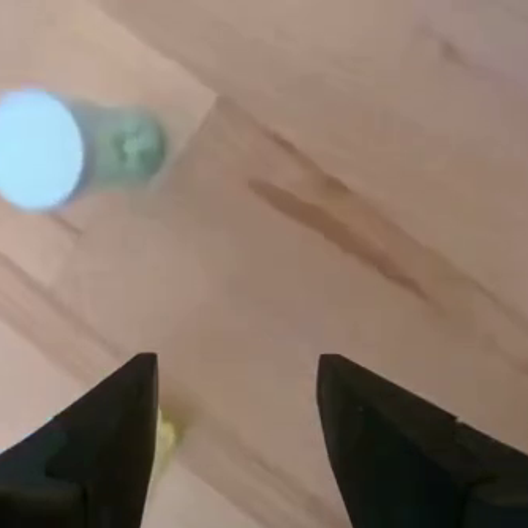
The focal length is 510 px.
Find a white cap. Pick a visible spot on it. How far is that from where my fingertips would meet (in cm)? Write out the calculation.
Where the fingertips would meet: pixel (244, 372), depth ≈ 10.9 cm
White cap: pixel (30, 136), depth ≈ 11.4 cm
Ahead = object depth - fingertip depth = 11.4 - 10.9 = 0.5 cm
Right of the fingertips ≈ -4.7 cm
Down from the fingertips ≈ -5.2 cm
Distance = sqrt(ahead^2 + right^2 + down^2) = sqrt(0.5^2 + (-4.7)^2 + (-5.2)^2) = 7.0 cm
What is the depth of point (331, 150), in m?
0.157
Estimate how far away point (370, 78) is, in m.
0.148
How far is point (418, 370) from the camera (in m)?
0.168
